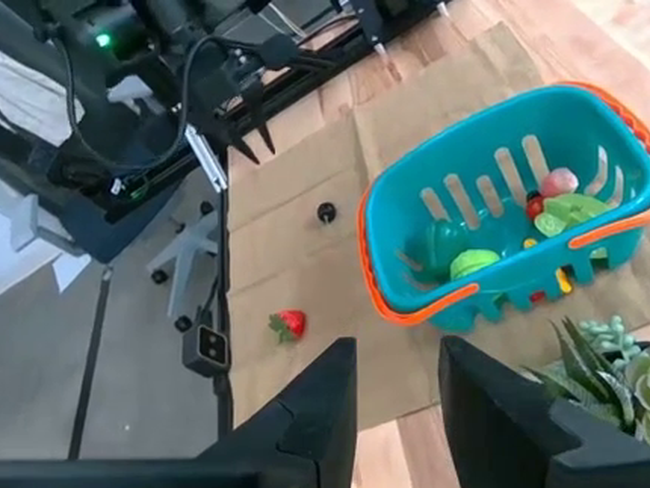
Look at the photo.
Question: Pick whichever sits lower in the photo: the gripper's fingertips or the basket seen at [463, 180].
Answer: the gripper's fingertips

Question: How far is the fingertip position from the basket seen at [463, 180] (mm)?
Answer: 395

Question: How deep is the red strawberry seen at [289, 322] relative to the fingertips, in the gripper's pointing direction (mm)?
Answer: 388

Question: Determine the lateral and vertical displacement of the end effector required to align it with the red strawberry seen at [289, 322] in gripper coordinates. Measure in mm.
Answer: left: 86; down: 185

